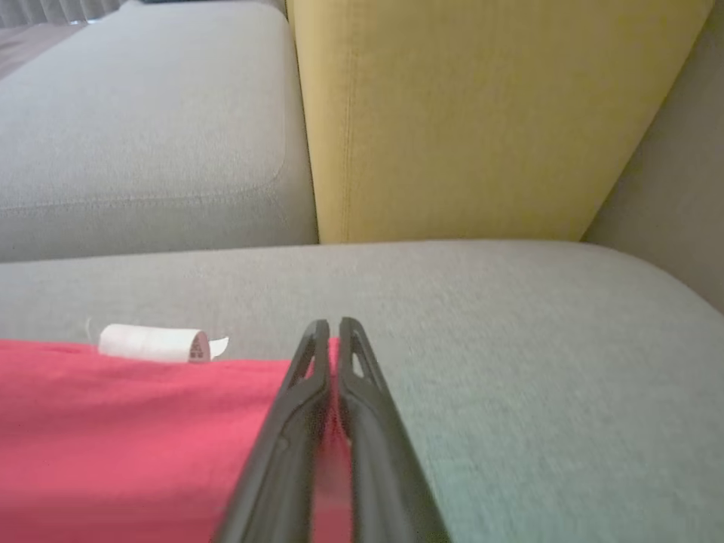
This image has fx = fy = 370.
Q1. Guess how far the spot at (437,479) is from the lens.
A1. 6.0 in

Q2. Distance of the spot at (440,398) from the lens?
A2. 7.2 in

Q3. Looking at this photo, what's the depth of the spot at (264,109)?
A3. 21.2 in

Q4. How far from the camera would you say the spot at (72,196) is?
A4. 14.6 in

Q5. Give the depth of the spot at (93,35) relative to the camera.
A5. 31.0 in

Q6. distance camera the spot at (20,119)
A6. 17.1 in

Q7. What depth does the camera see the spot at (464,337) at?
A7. 8.5 in

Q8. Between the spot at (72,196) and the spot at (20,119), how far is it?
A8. 7.1 in

